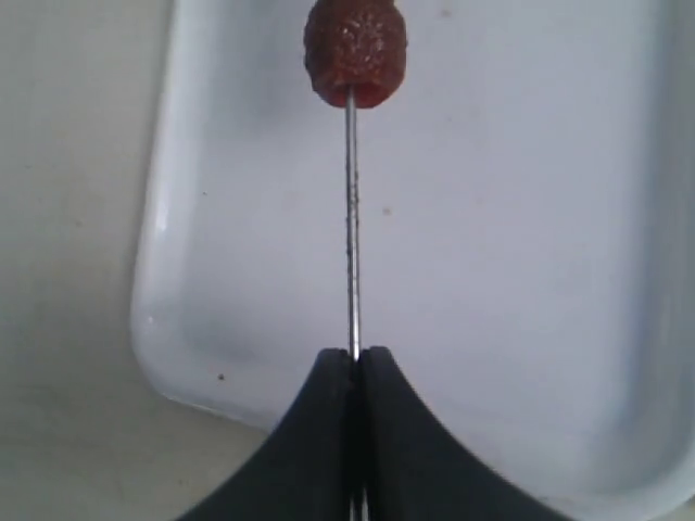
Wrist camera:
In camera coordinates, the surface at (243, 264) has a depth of 8 in.
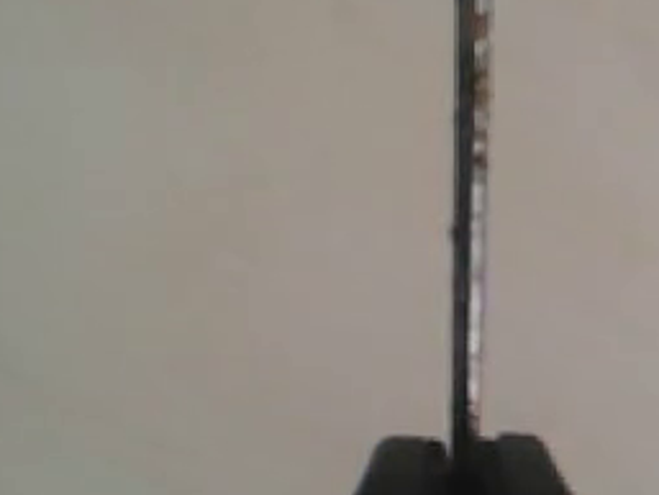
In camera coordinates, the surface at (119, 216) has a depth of 10 in.
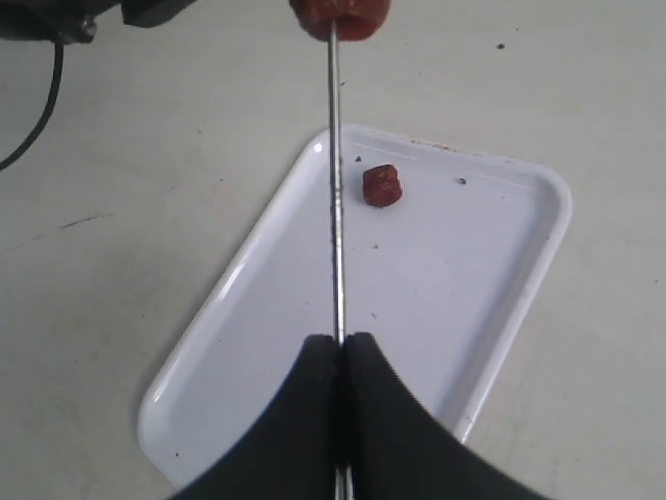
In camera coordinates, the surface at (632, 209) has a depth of 11 in.
